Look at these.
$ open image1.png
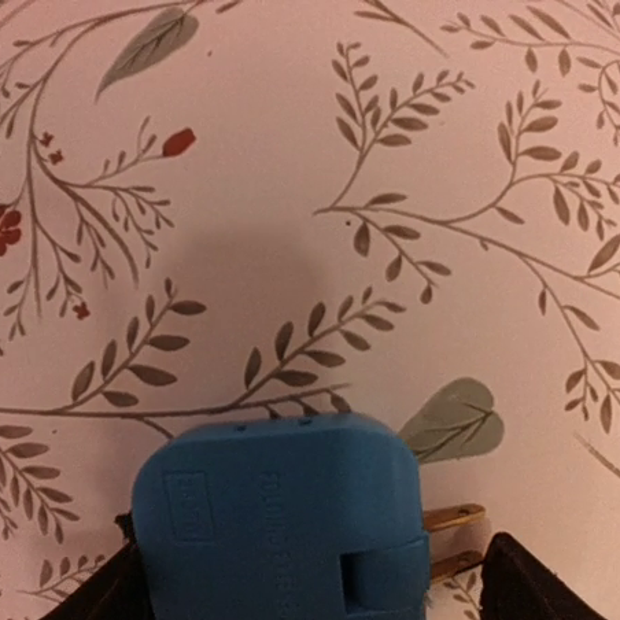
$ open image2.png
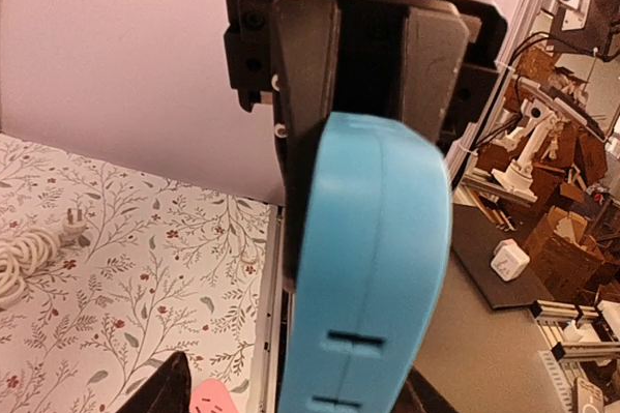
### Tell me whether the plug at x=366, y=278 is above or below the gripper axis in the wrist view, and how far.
62 mm up

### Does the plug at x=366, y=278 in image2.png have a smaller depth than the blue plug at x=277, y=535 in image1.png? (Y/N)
Y

